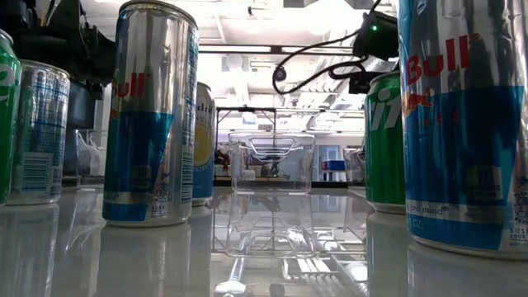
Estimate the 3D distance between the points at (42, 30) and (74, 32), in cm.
10.0
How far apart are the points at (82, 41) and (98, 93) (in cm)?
13.8
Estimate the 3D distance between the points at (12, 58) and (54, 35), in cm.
6.4
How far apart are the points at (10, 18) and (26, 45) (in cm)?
5.5
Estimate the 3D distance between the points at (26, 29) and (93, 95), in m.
0.123
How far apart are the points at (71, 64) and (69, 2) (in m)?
0.085
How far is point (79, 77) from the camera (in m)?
0.418
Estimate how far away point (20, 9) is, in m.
0.382
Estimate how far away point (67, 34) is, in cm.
33.2
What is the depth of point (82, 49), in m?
0.360
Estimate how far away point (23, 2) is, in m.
0.390
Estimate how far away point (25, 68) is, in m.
0.378
